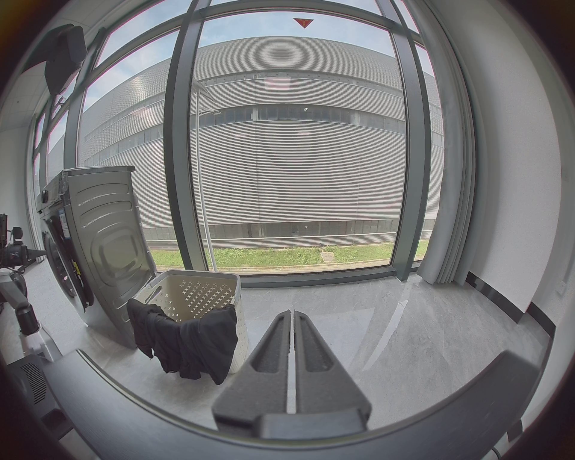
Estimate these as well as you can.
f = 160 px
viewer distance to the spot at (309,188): 89.6 centimetres
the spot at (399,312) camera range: 70.8 centimetres
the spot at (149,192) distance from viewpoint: 81.9 centimetres
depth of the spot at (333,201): 93.3 centimetres
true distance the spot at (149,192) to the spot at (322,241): 122.6 centimetres
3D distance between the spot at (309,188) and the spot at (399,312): 90.4 centimetres
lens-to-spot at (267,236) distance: 98.2 centimetres
